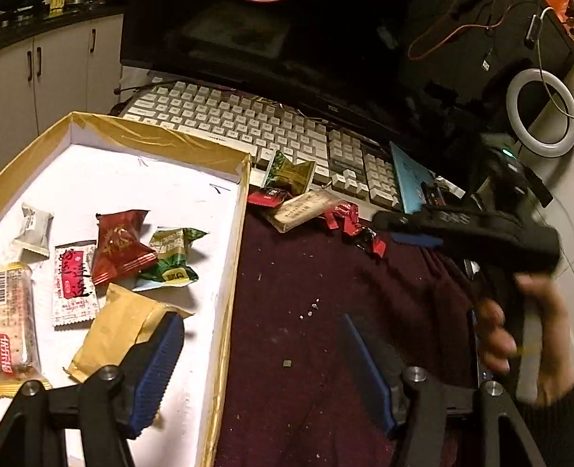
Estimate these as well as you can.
the dark red packet at (122, 241) z-depth: 0.175 metres
the maroon cloth at (311, 291) z-depth: 0.256 metres
the white keyboard at (245, 122) observed depth: 0.366 metres
